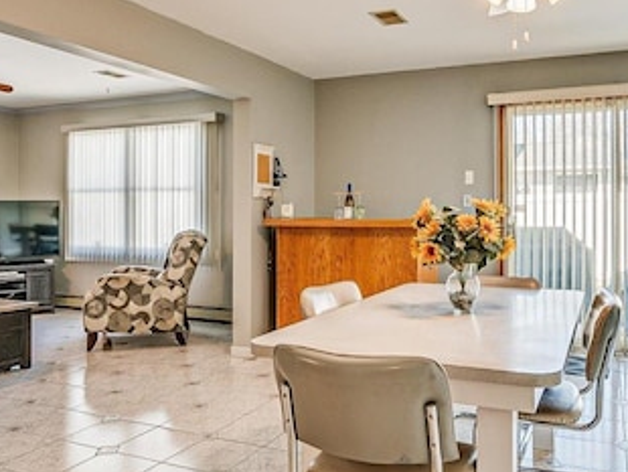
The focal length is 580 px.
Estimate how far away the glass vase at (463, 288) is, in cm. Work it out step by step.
Opposite edges: (465, 264), (465, 312)
True span ≈ 20.7 cm
Span in the image = 312 - 264 = 48 px
Distance from the camera = focal length × true span / span in the image = 580 × 20.7 / 48 = 250.1 cm
